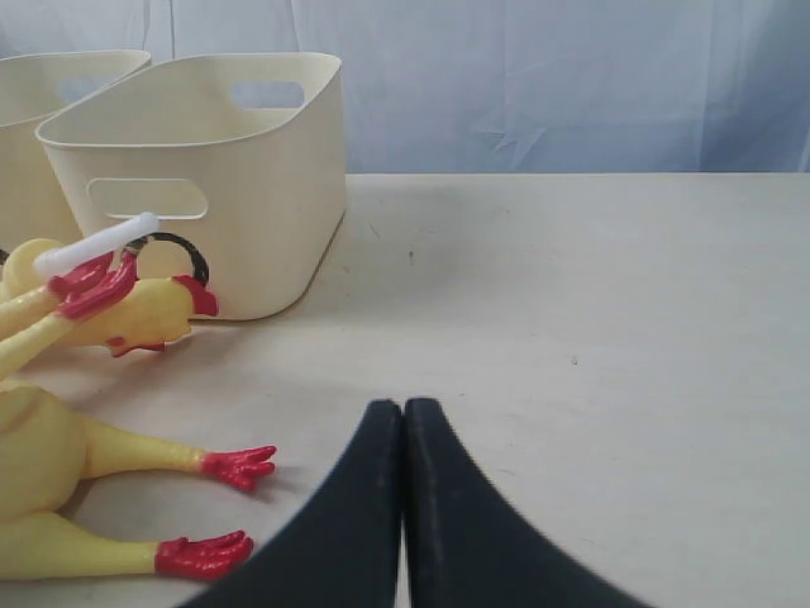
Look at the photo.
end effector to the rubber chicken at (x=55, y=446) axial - 16.1cm
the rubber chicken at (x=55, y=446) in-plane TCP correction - left by 16.8cm / down by 11.3cm
